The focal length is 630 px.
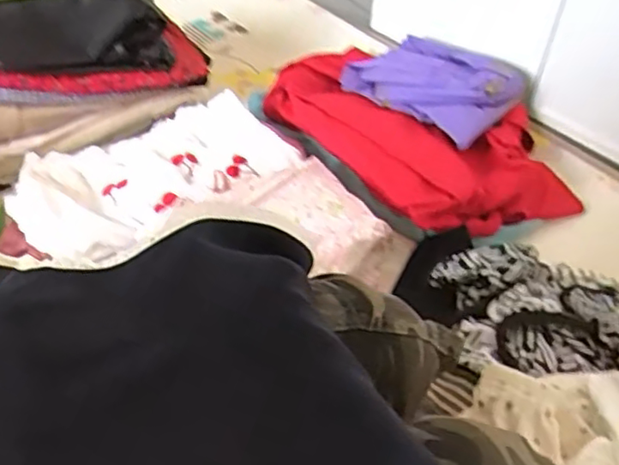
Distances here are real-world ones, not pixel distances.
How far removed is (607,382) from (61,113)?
884mm

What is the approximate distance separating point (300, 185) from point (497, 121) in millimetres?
350

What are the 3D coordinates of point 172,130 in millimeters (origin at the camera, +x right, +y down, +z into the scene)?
(-229, -170, 1061)

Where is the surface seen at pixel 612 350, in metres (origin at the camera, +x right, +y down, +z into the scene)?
(0.310, 0.120, 0.647)

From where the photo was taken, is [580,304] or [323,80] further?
[323,80]

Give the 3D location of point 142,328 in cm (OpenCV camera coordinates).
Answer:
(-10.2, 5.8, 38.6)

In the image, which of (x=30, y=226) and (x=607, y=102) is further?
(x=607, y=102)

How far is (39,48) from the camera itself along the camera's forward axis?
3.188 feet

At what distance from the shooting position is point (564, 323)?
0.658 meters

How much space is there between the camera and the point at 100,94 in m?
1.075

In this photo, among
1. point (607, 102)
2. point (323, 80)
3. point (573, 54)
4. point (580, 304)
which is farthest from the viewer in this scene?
point (323, 80)

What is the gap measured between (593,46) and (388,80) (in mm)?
332

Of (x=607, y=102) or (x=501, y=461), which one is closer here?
(x=501, y=461)

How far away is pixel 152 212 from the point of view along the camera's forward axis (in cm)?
91.5

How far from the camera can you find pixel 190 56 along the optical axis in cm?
114.0

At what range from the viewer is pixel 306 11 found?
4.983 feet

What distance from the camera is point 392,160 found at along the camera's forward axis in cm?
100.0

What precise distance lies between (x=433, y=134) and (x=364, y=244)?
0.859 ft

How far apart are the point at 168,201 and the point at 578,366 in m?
0.576

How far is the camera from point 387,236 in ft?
3.082

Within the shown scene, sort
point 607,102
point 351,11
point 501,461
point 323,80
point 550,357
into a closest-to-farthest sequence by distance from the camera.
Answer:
point 501,461 → point 550,357 → point 607,102 → point 323,80 → point 351,11

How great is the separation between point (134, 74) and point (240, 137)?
0.224 m

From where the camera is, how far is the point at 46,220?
86.8cm
